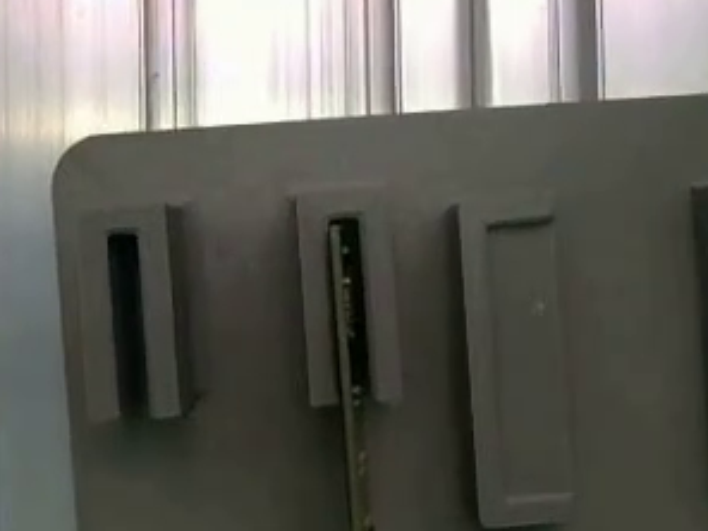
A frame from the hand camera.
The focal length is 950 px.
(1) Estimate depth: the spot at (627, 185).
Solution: Looks like 180 mm.
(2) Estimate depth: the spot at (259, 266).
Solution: Looks like 175 mm.
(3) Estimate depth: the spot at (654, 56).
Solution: Looks like 188 mm.
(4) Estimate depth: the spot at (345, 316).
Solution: Looks like 157 mm.
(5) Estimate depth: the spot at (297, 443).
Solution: Looks like 177 mm.
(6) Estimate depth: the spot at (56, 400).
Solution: Looks like 181 mm.
